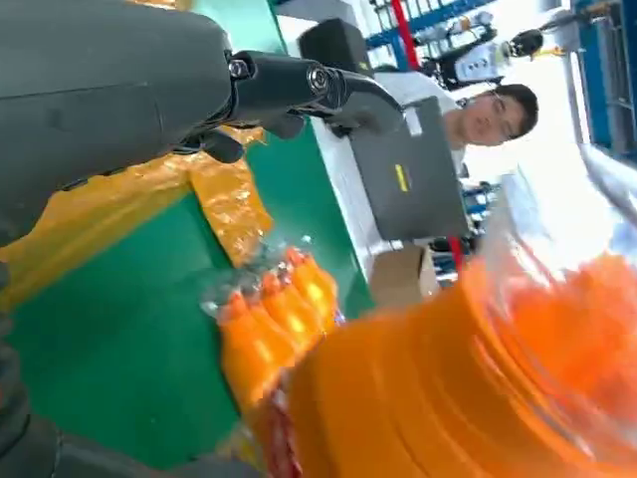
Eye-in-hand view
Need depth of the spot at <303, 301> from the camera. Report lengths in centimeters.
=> Approximately 48.5 cm.
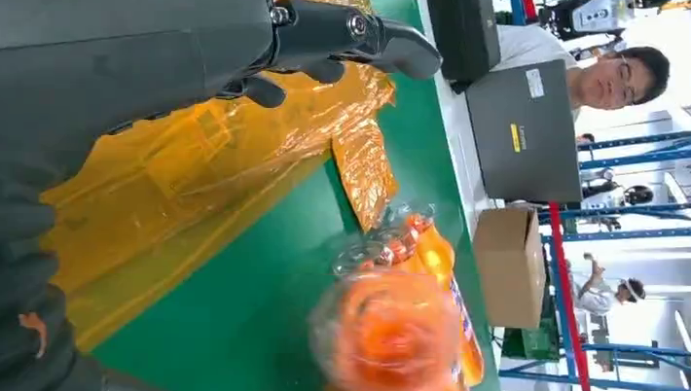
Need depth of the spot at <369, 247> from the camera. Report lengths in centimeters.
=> Approximately 45.6 cm.
